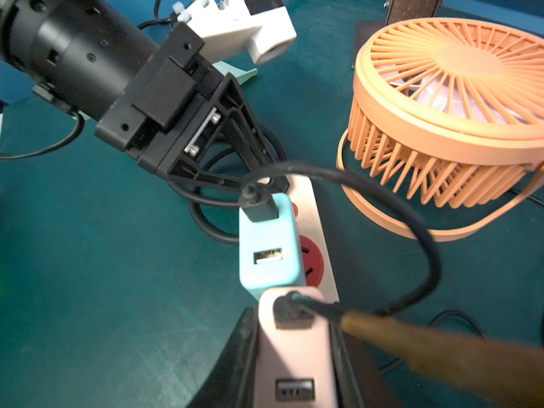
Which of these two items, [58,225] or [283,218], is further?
[58,225]

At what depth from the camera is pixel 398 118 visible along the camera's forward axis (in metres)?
0.138

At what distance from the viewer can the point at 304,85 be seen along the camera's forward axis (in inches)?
11.83

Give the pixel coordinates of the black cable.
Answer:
[425, 247]

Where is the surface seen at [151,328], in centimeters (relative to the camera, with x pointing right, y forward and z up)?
(-8.8, 17.8, -8.5)

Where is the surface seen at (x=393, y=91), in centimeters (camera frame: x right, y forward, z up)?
(7.8, 13.9, 6.7)

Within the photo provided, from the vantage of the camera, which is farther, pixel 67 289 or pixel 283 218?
pixel 67 289

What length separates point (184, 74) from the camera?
132mm

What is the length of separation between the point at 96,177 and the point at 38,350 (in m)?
0.150

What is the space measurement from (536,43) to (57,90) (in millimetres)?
326

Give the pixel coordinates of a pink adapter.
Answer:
(295, 353)

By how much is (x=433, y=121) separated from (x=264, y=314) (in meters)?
0.135

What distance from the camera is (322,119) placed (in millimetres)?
265

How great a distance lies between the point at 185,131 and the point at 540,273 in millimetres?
266

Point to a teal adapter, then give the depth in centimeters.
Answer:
[270,254], 9.4 centimeters

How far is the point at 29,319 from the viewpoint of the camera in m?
0.193

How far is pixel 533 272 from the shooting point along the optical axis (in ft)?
0.518

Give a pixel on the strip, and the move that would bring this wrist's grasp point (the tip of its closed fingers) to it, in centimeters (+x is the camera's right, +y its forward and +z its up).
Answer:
(316, 218), offset (2.6, 9.2, 3.6)

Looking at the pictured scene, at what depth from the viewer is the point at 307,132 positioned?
25.7 centimetres

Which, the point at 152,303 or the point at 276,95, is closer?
the point at 152,303

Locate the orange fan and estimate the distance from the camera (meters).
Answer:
[471, 105], 0.129 meters

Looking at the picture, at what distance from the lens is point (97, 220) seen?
9.13 inches

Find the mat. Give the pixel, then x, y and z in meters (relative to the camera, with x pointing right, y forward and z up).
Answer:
(101, 247), at (-0.153, 0.217, -0.036)
